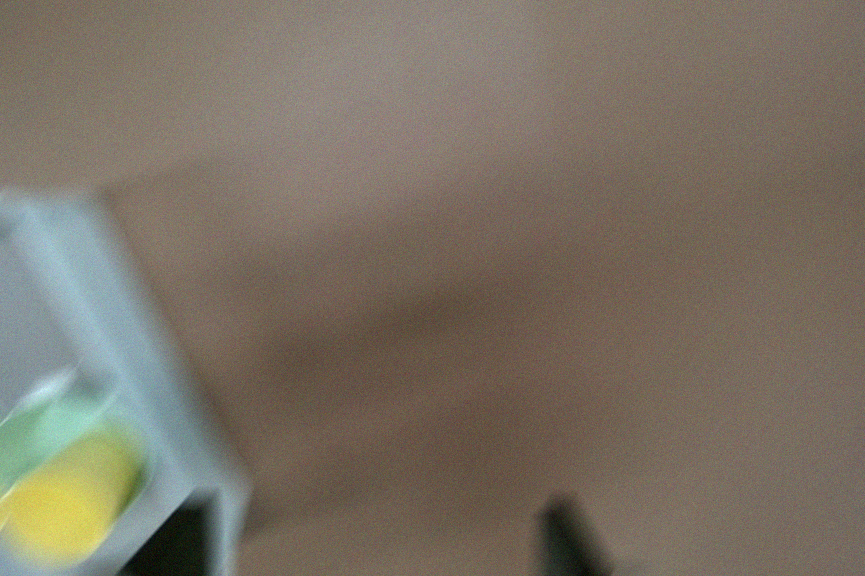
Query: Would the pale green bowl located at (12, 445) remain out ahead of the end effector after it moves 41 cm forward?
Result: No.
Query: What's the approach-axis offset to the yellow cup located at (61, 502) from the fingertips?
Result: 20.1 cm.
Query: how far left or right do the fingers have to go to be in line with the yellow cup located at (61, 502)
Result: 23.1 cm left.
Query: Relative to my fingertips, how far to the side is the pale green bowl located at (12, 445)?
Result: 31.7 cm left.
